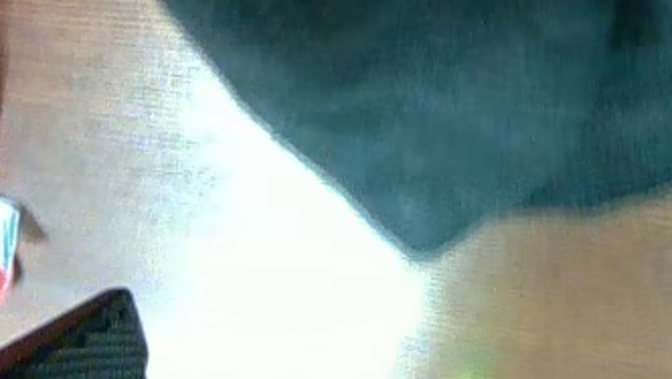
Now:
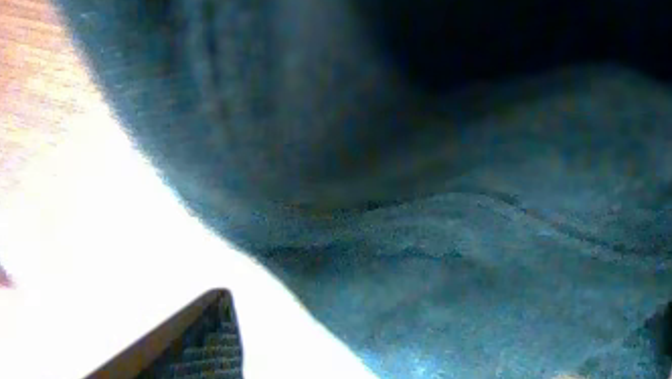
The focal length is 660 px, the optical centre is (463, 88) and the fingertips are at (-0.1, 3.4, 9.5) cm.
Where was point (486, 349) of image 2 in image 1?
[452, 187]
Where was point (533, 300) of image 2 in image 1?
[480, 146]
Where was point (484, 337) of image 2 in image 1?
[449, 177]
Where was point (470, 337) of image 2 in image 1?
[439, 178]
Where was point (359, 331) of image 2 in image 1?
[361, 180]
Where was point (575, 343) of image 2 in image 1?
[513, 178]
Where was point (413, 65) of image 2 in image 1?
out of view
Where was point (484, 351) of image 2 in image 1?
[451, 189]
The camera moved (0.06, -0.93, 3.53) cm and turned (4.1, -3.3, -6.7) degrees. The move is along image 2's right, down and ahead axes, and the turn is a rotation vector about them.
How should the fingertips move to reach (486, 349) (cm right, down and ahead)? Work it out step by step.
Match in image 1: (452, 187)
Lens distortion: small
Corrected for the turn = (452, 187) rotated by (-4.1, 3.3, 6.7) degrees = (476, 236)
Shift in y = 236 - 349 = -113 px
Pixels from centre = 236 - 88 = 148 px
Depth = (focal length * move down - pixels from centre * move ahead) / shift = (660 * (-0.93) - 148 * 3.53) / (-113) = (-613.8 - 522.44) / (-113) = -1136.24 / (-113) = 10.1 cm
Right of the camera = (x - centre x) * depth / focal length = (486 - 463) * 10.1 / 660 = 0.4 cm
Down from the camera = (y - centre y) * depth / focal length = (349 - 88) * 10.1 / 660 = 4.0 cm
Offset = (right, down, depth) - fingertips = (0.4, 4.0, 10.1) - (-0.1, 3.4, 9.5) = (0.5, 0.6, 0.6) cm
Is that point where the fingertips would close? yes
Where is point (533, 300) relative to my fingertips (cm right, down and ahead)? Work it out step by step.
Match in image 1: (480, 146)
Lens distortion: small
Corrected for the turn = (480, 146) rotated by (-4.1, 3.3, 6.7) degrees = (509, 198)
Shift in y = 198 - 300 = -102 px
Pixels from centre = 198 - 88 = 110 px
Depth = (focal length * move down - pixels from centre * move ahead) / shift = (660 * (-0.93) - 110 * 3.53) / (-102) = (-613.8 - 388.3) / (-102) = -1002.1 / (-102) = 9.8 cm
Right of the camera = (x - centre x) * depth / focal length = (533 - 463) * 9.8 / 660 = 1.0 cm
Down from the camera = (y - centre y) * depth / focal length = (300 - 88) * 9.8 / 660 = 3.1 cm
Offset = (right, down, depth) - fingertips = (1.0, 3.1, 9.8) - (-0.1, 3.4, 9.5) = (1.1, -0.3, 0.3) cm
Is that point where the fingertips would close? yes
